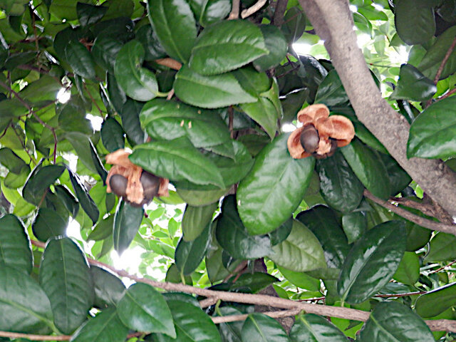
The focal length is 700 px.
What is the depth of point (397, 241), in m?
0.568
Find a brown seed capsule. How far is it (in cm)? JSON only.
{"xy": [309, 139], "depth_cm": 50.3}
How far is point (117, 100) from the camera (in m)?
0.593
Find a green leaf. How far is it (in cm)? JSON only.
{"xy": [273, 187], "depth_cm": 51.4}
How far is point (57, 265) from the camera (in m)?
0.530
